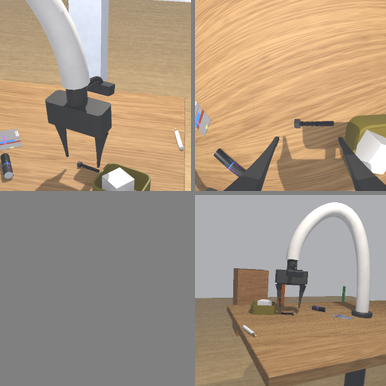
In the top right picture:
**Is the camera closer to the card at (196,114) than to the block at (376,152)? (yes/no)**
No

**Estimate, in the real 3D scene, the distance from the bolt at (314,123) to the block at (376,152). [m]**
Close to 0.094 m.

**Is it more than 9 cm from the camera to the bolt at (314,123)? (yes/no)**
Yes

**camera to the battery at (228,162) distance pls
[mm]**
Approximately 188 mm.

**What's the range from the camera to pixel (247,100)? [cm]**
It's roughly 17.8 cm from the lens.

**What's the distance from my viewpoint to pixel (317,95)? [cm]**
About 16.3 cm from the camera.

